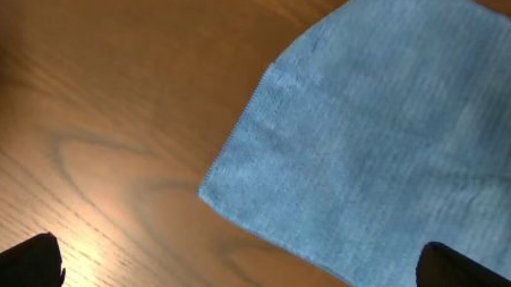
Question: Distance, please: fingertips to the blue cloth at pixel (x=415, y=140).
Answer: The gap is 30.3 cm.

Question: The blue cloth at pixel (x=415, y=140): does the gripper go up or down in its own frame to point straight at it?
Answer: You'd move down.

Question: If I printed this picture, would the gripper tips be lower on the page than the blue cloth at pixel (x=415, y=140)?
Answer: Yes.

